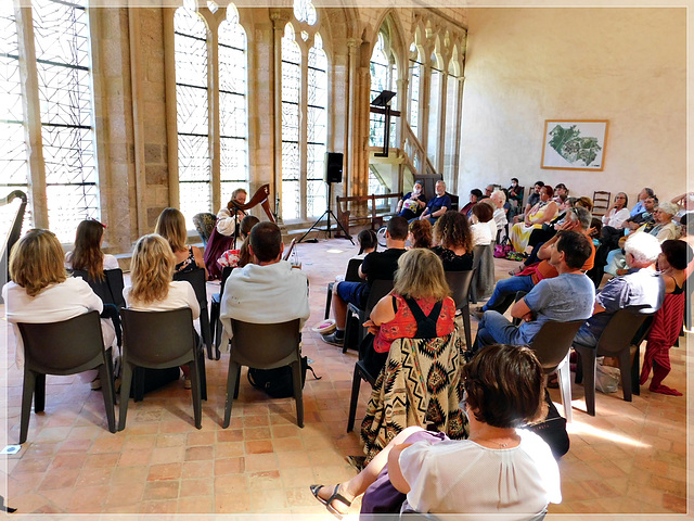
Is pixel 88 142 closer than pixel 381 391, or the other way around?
pixel 381 391

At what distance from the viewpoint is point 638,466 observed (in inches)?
113

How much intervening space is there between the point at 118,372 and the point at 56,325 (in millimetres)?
928

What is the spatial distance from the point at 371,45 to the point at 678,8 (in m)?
6.87

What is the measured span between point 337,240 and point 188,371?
675 cm

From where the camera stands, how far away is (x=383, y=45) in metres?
12.4

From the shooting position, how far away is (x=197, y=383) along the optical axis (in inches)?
121

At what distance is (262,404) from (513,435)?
2.23m

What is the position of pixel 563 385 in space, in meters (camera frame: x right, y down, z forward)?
(1.42, 0.82, 3.34)

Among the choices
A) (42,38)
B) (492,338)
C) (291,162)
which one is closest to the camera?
(492,338)

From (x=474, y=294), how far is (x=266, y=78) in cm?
578

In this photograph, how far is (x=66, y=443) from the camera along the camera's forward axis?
9.39 ft

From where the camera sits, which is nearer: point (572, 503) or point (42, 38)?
point (572, 503)

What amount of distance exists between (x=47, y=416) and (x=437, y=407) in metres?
2.40

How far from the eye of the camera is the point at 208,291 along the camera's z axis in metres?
5.98

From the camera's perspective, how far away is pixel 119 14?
675 centimetres

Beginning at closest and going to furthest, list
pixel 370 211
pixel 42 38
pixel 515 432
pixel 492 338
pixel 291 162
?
1. pixel 515 432
2. pixel 492 338
3. pixel 42 38
4. pixel 291 162
5. pixel 370 211

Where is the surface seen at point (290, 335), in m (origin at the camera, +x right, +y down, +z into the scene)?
(-0.34, 0.45, 3.01)

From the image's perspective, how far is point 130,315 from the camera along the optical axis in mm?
2885

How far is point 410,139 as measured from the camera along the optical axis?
13211mm

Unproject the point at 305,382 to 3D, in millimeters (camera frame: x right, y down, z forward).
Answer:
(-311, 908, 3789)

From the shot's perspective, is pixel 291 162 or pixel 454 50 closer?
pixel 291 162

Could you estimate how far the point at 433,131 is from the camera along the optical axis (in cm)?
1449
